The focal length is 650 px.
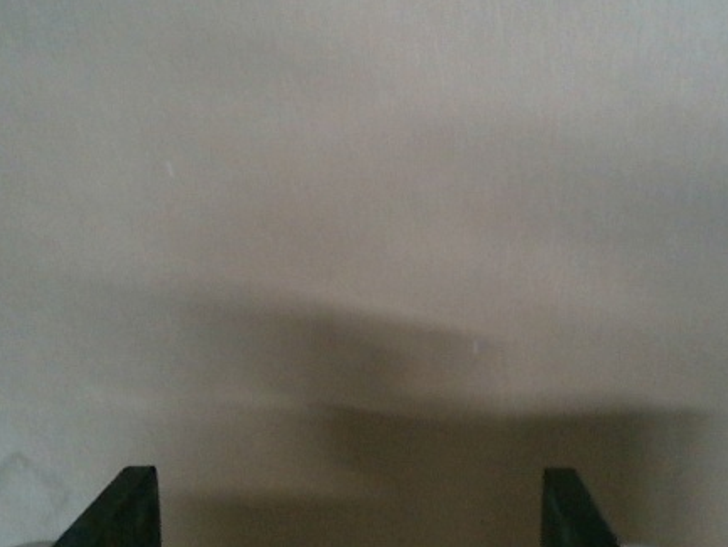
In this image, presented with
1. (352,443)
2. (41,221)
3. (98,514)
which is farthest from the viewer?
(352,443)

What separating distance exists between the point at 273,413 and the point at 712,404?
132 mm

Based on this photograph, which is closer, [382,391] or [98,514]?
[98,514]

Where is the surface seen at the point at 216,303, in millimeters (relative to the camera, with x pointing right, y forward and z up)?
(-41, 185, -8)

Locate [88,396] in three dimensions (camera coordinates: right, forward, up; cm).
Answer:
(-8.3, 20.1, -3.7)

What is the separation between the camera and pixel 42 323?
19.1cm

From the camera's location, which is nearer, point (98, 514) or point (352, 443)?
point (98, 514)

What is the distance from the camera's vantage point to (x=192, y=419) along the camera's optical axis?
20.2 centimetres

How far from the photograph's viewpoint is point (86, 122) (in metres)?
0.17

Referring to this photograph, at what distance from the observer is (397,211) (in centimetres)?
17.2

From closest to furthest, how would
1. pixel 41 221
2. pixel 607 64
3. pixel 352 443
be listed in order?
1. pixel 607 64
2. pixel 41 221
3. pixel 352 443

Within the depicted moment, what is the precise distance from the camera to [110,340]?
192mm

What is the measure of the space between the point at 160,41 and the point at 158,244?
5.3 cm

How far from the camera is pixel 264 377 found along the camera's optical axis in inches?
7.67

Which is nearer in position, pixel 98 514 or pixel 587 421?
pixel 98 514

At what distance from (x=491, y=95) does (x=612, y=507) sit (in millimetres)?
139

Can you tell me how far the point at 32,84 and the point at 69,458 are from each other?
116 mm

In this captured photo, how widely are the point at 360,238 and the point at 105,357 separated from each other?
0.09m

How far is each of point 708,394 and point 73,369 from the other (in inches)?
7.44

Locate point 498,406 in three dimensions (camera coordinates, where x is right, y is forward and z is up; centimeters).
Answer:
(4.0, 19.5, -4.0)

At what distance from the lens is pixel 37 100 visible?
16.5 centimetres

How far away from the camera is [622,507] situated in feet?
0.68

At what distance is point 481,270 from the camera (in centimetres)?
17.7
